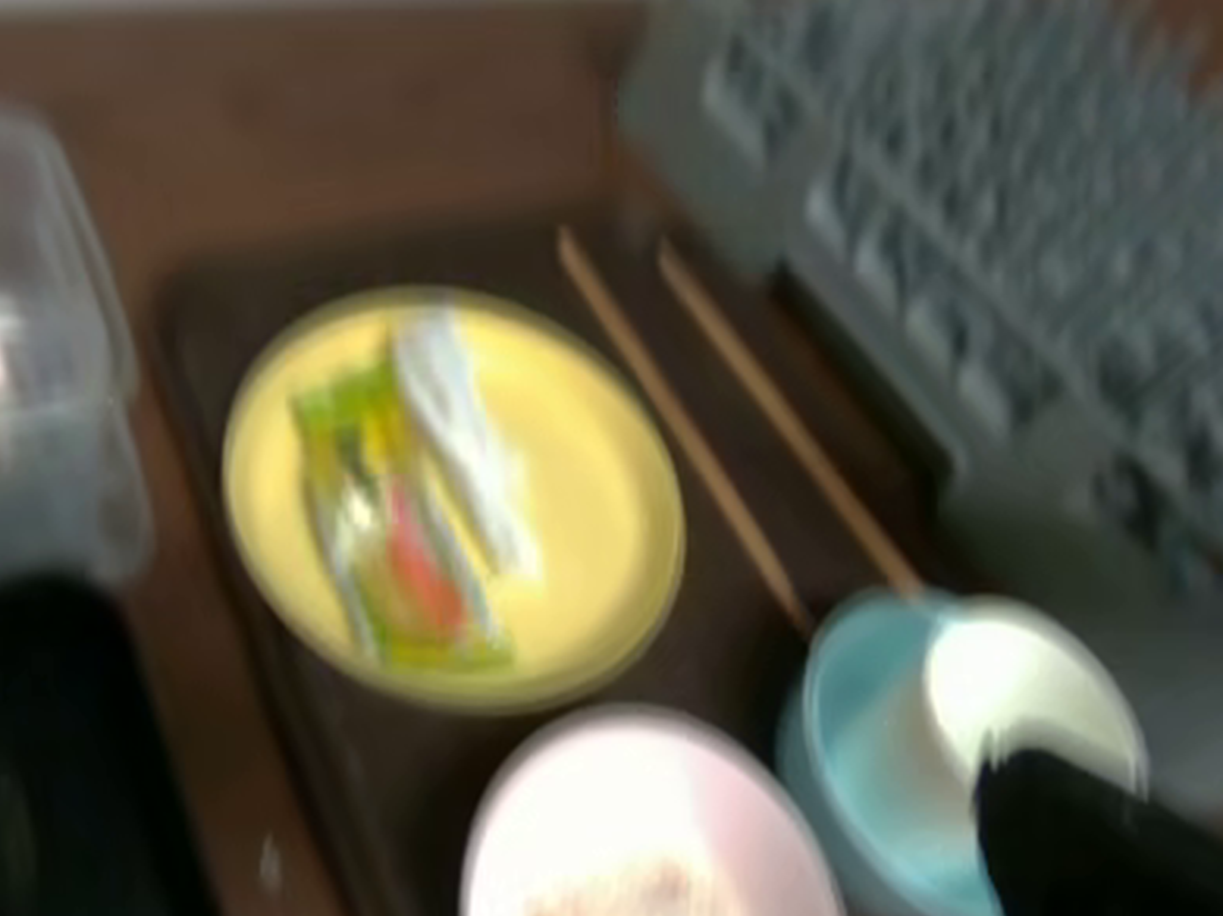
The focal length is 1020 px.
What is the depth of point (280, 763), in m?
0.344
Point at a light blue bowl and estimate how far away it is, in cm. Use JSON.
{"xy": [929, 892], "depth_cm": 32.6}
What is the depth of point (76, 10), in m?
0.548
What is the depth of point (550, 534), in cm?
42.4
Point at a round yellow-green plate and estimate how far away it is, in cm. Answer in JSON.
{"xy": [581, 613], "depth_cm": 40.5}
